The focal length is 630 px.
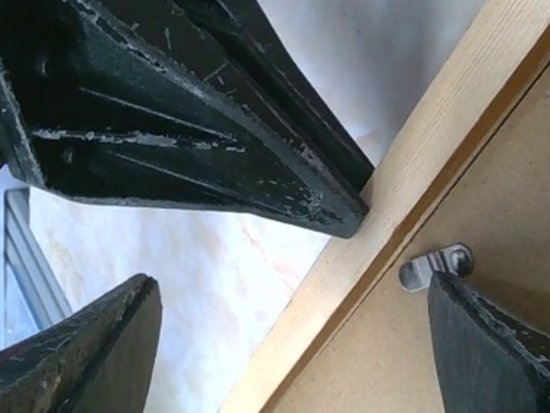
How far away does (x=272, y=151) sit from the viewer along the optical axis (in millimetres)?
140

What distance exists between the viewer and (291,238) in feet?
0.72

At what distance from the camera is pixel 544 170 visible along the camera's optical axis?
4.84 inches

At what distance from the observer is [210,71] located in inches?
5.01

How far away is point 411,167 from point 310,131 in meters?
0.03

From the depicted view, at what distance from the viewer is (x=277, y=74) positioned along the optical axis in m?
0.14

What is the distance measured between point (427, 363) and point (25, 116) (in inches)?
4.44

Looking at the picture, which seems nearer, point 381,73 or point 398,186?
point 398,186

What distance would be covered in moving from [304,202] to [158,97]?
0.04 metres

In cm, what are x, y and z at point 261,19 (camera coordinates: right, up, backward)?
(-0.3, 4.3, -14.2)

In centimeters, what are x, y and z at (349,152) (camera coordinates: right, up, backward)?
(1.9, 1.3, -15.3)

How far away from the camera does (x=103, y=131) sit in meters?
0.14

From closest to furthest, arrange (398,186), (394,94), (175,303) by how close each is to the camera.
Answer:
(398,186) < (394,94) < (175,303)

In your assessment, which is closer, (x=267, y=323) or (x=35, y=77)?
(x=35, y=77)

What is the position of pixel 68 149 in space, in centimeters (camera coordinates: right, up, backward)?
(-5.0, 1.4, -15.7)

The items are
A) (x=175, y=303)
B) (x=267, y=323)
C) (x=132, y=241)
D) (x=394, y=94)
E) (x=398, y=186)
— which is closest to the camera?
(x=398, y=186)

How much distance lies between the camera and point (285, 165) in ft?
0.47

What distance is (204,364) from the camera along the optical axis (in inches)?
11.47

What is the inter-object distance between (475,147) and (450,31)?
3.5cm

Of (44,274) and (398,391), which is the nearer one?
(398,391)

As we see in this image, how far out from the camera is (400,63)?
16.6cm

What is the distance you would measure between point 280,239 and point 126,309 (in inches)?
4.30

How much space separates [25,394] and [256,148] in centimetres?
7.8
